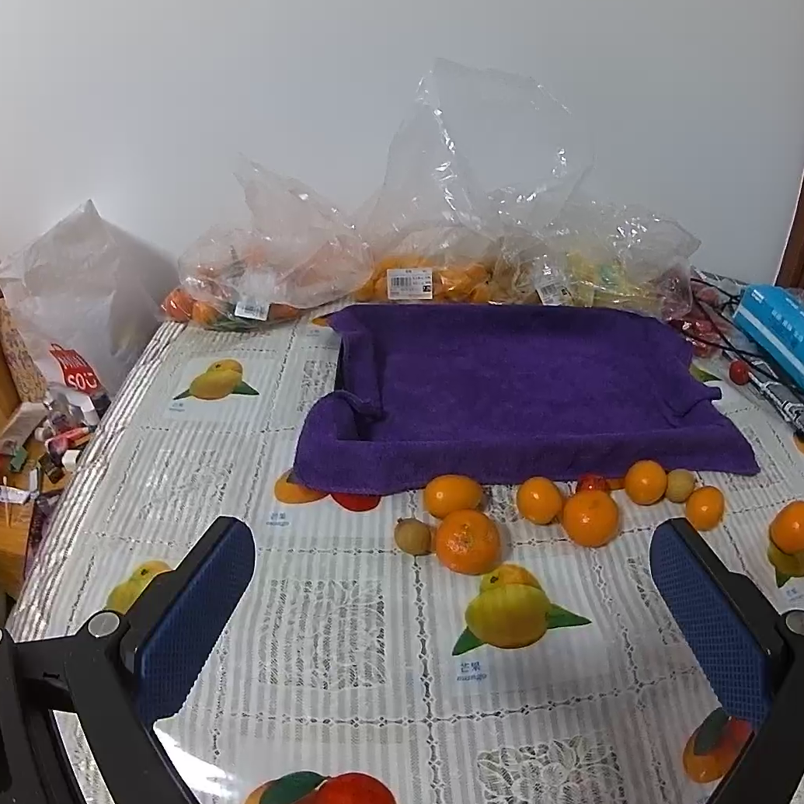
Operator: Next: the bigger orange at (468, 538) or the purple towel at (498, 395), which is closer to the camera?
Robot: bigger orange
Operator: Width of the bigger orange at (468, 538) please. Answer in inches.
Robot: 1.6
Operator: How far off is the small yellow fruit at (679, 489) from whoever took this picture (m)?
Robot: 0.335
